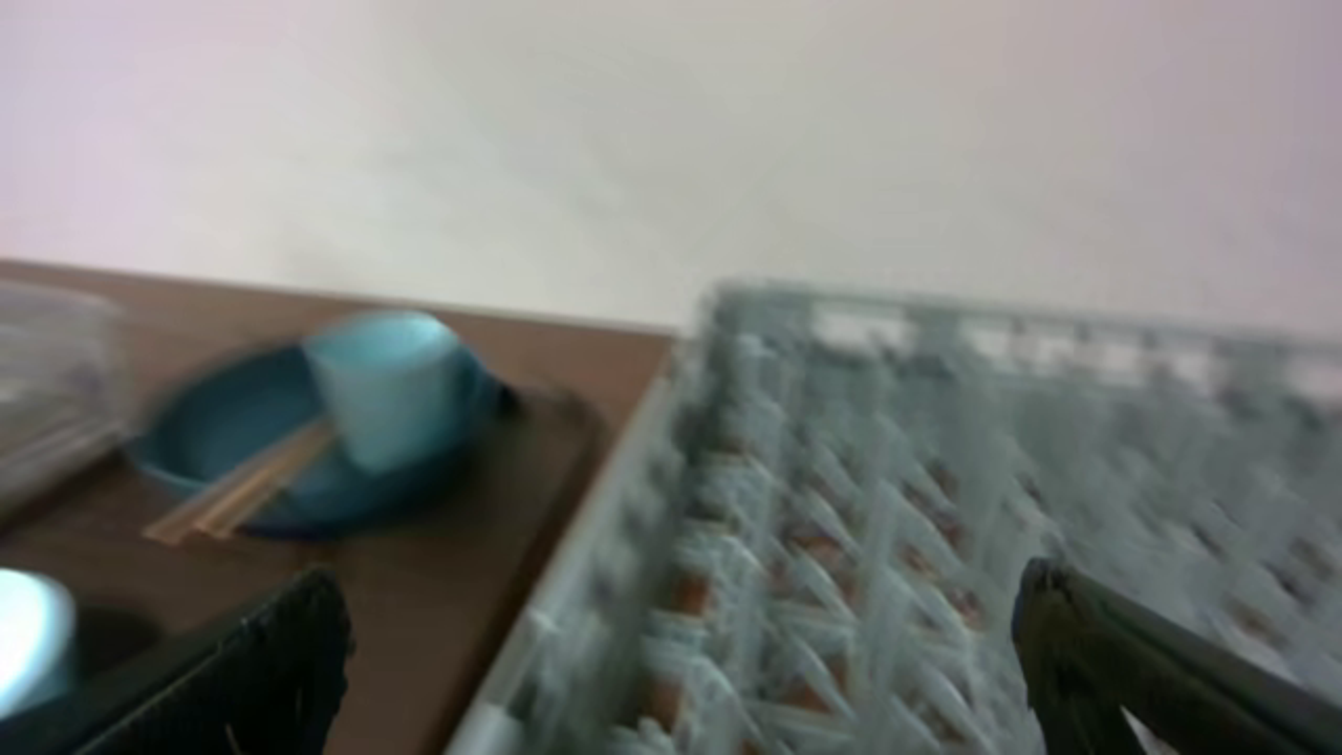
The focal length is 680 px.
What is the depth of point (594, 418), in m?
0.491
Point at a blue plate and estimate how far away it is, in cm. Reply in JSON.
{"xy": [254, 399], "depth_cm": 46.9}
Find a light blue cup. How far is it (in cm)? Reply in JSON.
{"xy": [393, 430], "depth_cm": 39.7}
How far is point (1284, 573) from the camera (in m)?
0.340
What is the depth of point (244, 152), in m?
0.669
